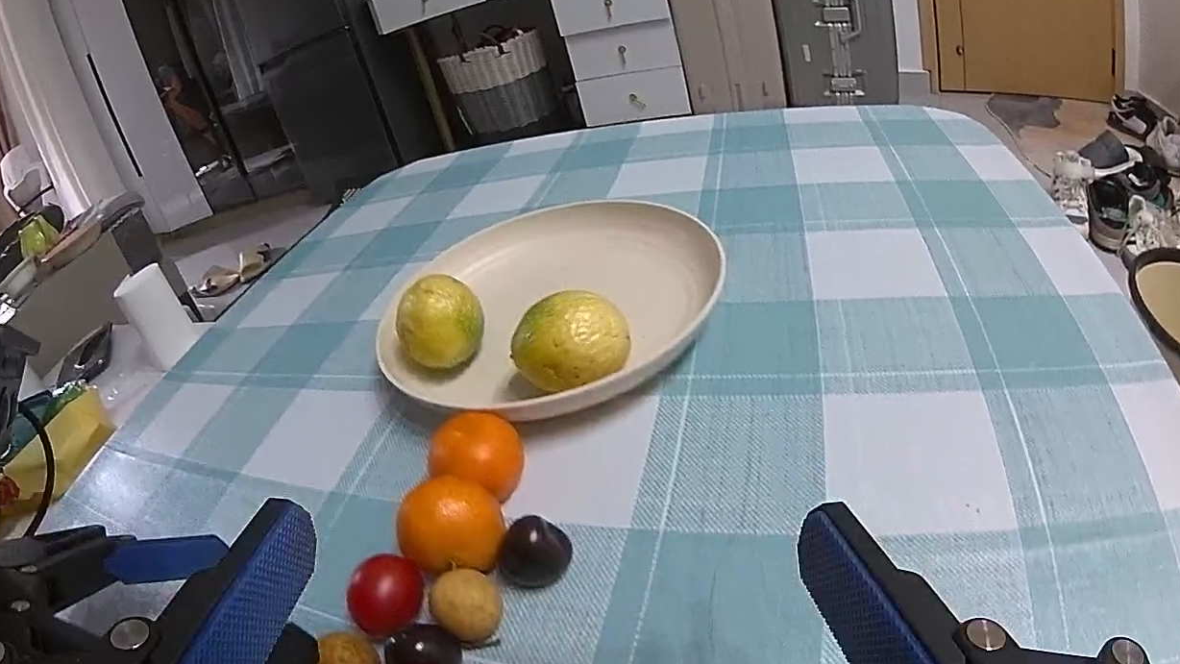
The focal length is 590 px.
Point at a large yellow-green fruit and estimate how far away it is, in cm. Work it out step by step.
Pixel: (569, 337)
Endpoints: (513, 361), (623, 317)
Span in the image = sqrt((623 - 513)**2 + (361 - 317)**2) = 118 px
Actual span ~ 5.7 cm
Depth = focal length * actual span / span in the image = 590 * 5.7 / 118 = 28.5 cm
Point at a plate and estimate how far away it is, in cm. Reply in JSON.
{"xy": [644, 256], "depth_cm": 38.4}
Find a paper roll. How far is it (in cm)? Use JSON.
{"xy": [147, 303], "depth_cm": 67.2}
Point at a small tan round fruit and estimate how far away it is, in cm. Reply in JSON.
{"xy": [468, 606], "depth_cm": 19.6}
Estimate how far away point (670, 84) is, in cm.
182.8
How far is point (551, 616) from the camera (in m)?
0.209
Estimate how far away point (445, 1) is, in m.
1.821
